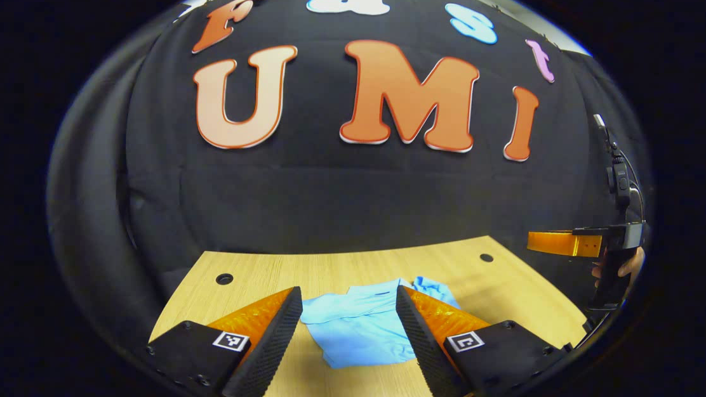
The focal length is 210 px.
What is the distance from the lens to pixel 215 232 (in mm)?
558

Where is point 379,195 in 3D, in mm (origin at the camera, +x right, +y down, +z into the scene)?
(75, -11, 559)

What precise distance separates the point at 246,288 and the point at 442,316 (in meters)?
0.524

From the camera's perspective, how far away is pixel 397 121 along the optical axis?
460 millimetres

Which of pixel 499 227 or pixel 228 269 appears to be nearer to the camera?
pixel 228 269

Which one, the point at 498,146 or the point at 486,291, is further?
the point at 498,146

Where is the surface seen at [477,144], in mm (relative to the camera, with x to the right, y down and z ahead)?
(364, -182, 497)

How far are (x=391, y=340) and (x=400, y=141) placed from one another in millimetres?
527

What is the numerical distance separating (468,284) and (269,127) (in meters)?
0.725

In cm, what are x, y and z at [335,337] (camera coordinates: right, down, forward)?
(-3.3, 31.5, 31.4)

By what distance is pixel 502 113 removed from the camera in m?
0.426

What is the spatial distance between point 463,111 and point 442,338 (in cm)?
57.7

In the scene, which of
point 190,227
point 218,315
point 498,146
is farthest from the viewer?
point 190,227

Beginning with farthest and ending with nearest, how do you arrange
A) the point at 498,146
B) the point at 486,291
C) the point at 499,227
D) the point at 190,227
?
the point at 499,227 > the point at 190,227 > the point at 498,146 > the point at 486,291

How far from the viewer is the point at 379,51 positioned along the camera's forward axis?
37.9cm

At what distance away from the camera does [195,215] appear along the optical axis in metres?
0.524

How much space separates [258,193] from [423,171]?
0.464 m

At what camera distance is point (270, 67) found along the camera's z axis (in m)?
0.384

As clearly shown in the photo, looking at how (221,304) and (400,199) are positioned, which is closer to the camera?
(221,304)

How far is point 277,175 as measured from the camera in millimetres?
508

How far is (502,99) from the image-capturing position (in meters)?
0.403

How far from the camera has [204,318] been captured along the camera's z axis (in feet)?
0.973

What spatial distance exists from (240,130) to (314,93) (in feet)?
0.724
